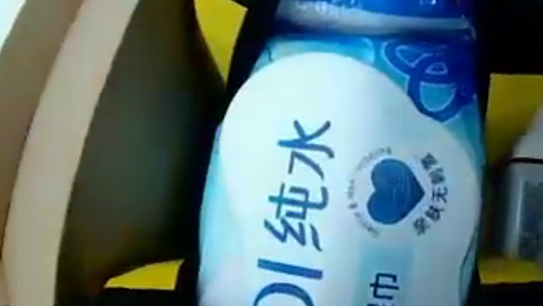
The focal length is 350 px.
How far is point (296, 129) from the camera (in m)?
0.094
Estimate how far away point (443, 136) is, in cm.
8.8
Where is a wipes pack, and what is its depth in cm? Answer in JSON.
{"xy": [342, 209], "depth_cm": 8.5}
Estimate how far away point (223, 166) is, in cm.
9.6
